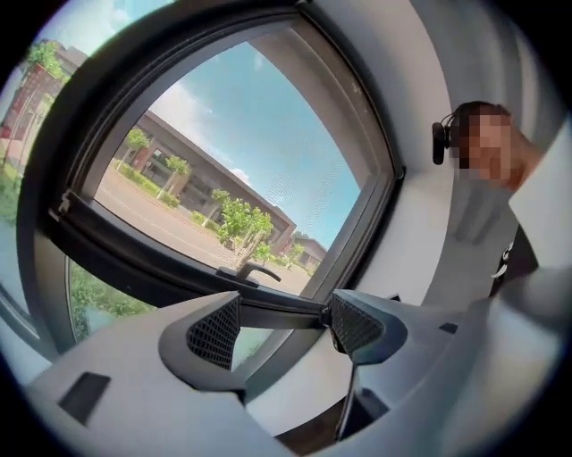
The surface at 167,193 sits 21.5 centimeters from the camera.
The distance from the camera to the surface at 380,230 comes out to 52.8 centimeters.
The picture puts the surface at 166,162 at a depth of 19.7 centimeters.
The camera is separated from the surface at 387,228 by 52.2 centimeters.
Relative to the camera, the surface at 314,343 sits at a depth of 47.0 centimeters.
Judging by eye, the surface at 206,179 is 25.0 centimeters from the camera.
